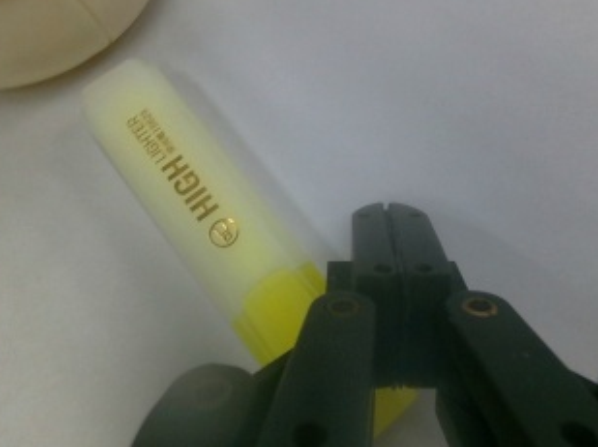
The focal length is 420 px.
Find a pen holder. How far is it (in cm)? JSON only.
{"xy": [31, 28], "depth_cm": 11.2}
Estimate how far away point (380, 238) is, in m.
0.087
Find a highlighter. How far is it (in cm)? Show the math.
Location: (202, 223)
Edges: (165, 234), (245, 176)
Size in the image = √((245 - 165)² + (234 - 176)²) = 99 px
True size ≈ 2.6 cm
Depth = focal length × true size / size in the image = 420 × 2.6 / 99 = 11.0 cm
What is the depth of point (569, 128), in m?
0.124
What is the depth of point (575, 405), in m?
0.049
